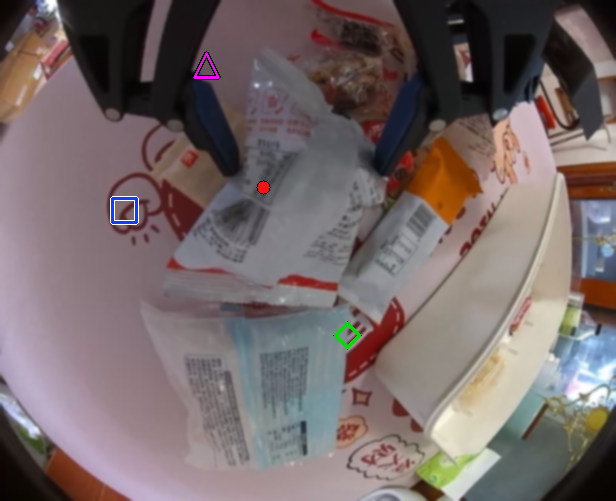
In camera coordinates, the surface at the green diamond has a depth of 5.7 in.
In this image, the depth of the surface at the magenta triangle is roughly 4.9 in.
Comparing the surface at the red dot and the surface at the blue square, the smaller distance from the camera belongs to the surface at the red dot.
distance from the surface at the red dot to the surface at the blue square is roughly 4.0 in
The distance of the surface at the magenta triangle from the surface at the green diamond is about 8.4 in.
